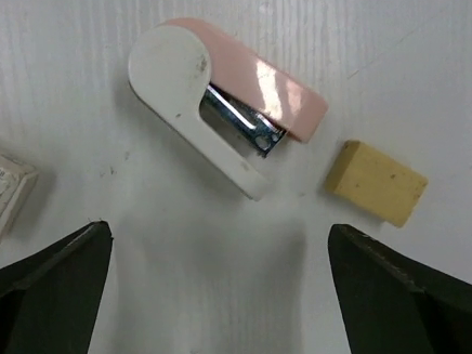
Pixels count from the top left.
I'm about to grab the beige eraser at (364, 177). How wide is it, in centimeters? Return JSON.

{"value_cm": 2.1}

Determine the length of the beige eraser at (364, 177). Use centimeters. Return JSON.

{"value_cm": 3.4}

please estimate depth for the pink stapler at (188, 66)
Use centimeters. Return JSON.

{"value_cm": 13.2}

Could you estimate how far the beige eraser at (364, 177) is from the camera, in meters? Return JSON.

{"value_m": 0.157}

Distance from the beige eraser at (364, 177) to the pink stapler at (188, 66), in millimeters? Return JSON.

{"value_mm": 76}

